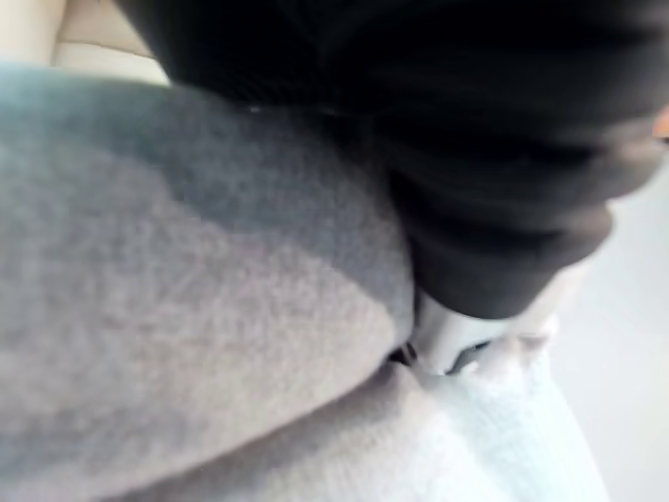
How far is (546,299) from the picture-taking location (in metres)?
0.084

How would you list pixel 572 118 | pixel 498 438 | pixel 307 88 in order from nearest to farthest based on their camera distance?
pixel 572 118 < pixel 307 88 < pixel 498 438

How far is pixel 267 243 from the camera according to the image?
0.217 feet

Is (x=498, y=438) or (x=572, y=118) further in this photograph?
(x=498, y=438)

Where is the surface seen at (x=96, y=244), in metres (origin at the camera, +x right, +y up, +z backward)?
(-0.048, 0.003, -0.062)

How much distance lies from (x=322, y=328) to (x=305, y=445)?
30mm

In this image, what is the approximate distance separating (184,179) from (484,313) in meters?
0.074

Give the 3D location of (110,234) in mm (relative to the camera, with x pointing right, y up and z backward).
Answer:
(-46, 5, -63)

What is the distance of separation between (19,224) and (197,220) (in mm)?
30

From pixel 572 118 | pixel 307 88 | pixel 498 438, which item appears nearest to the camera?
pixel 572 118

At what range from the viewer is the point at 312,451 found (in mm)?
78

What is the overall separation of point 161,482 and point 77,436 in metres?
0.021

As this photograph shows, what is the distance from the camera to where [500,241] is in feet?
0.197

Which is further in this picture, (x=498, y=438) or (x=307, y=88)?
(x=498, y=438)

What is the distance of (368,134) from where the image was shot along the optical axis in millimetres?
70

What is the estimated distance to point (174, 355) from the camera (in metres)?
0.061

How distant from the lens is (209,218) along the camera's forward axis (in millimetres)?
63

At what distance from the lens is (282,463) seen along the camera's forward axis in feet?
0.246

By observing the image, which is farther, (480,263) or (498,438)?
(498,438)

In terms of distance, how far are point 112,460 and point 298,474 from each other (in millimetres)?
39

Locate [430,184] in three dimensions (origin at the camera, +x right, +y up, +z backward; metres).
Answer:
(0.017, 0.015, -0.061)

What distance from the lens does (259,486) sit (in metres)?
0.071

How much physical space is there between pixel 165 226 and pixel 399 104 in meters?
0.053
